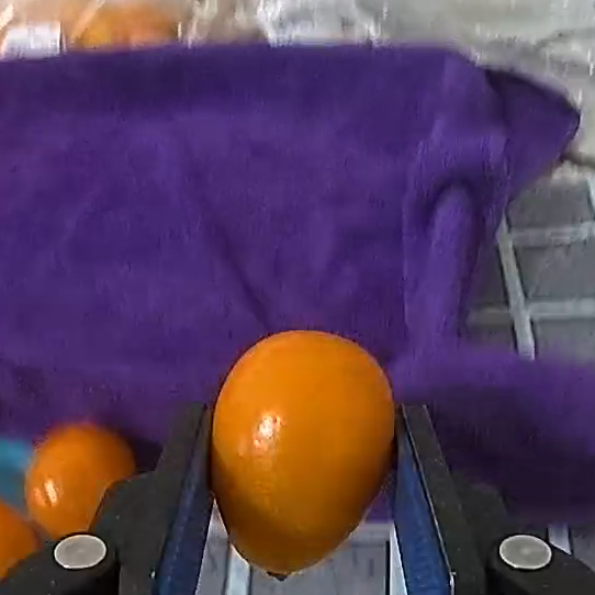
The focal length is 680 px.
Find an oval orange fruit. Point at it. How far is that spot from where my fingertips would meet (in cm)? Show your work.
Where the fingertips would meet: at (307, 437), depth ≈ 12.9 cm
Oval orange fruit: at (303, 408), depth ≈ 10.3 cm
Forward = object depth − fingertip depth = 10.3 − 12.9 = -2.6 cm
Right of the fingertips ≈ -0.1 cm
Down from the fingertips ≈ -1.2 cm
Total distance = √(forward² + right² + down²) = √((-2.6)² + (-0.1)² + (-1.2)²) = 2.9 cm
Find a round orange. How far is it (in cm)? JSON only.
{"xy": [78, 463], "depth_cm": 16.9}
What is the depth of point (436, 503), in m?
0.084
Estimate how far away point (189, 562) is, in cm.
8.3
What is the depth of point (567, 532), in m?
0.162
